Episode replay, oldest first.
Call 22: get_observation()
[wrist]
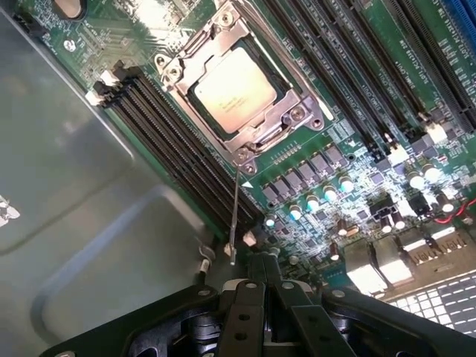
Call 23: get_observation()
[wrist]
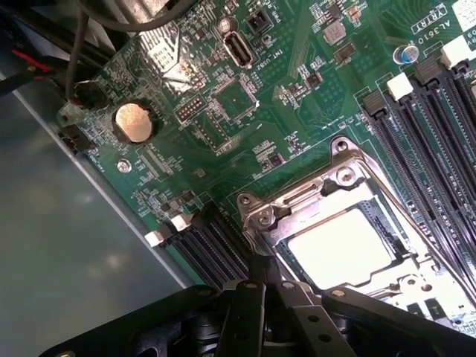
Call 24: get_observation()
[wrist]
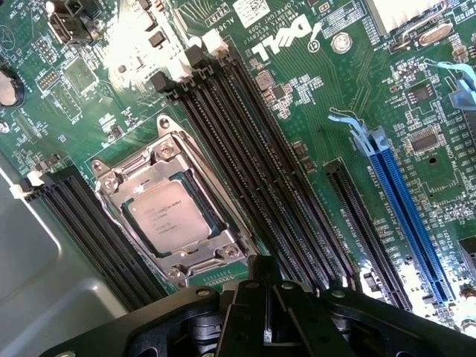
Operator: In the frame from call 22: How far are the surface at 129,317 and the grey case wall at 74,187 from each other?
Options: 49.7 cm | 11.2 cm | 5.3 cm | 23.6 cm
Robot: 11.2 cm
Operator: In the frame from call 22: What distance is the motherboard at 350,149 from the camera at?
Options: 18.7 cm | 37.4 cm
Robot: 18.7 cm
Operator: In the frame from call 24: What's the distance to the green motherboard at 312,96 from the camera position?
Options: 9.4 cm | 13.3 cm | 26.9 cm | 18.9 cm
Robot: 13.3 cm
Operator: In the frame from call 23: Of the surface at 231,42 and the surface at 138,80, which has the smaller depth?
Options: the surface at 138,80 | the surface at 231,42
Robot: the surface at 231,42
